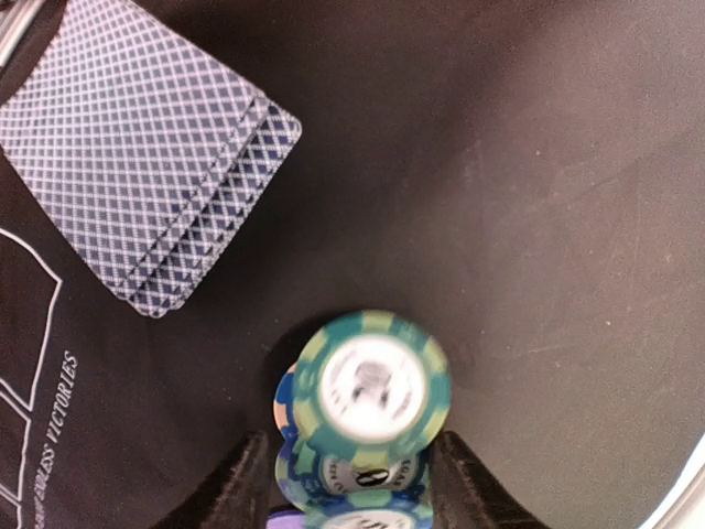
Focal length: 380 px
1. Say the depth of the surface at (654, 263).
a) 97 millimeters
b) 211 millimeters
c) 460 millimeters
a) 97 millimeters
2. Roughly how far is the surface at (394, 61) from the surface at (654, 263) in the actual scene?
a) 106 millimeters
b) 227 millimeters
a) 106 millimeters
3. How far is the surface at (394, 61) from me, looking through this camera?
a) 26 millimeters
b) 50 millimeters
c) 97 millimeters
c) 97 millimeters
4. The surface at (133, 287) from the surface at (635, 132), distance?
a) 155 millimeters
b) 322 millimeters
a) 155 millimeters
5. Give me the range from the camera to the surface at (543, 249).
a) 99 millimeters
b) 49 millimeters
a) 99 millimeters
